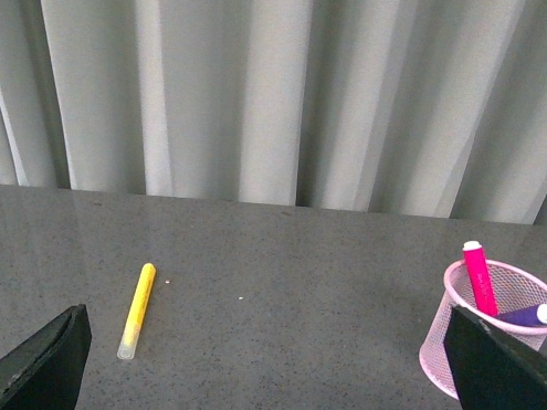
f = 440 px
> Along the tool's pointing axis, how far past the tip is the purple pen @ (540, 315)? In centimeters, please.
About 18.1cm along the axis.
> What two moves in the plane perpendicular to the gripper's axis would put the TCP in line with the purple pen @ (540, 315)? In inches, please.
It's 9.3in right and 6.1in down.
